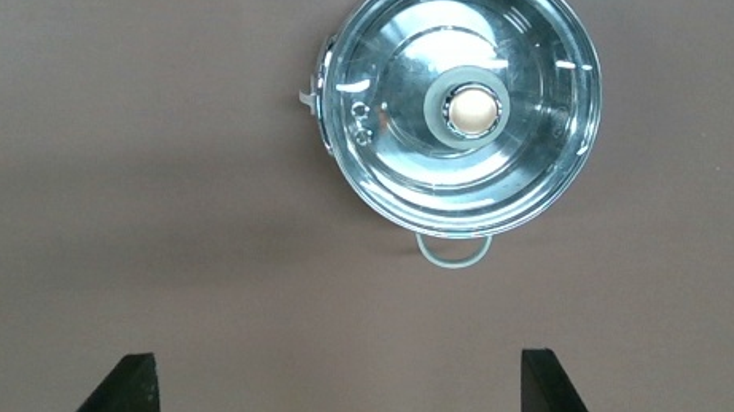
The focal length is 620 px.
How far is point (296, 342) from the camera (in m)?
0.694
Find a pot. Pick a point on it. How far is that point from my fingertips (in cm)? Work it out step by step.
Where the fingertips would meet: at (340, 361), depth: about 16.4 cm
Pot: at (452, 99), depth: about 48.0 cm
Ahead = object depth - fingertip depth = 48.0 - 16.4 = 31.6 cm
Right of the fingertips: about 6.6 cm
Down from the fingertips: about -9.0 cm
Distance = sqrt(ahead^2 + right^2 + down^2) = sqrt(31.6^2 + 6.6^2 + (-9.0)^2) = 33.5 cm
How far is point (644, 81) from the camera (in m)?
0.658
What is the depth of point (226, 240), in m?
0.674
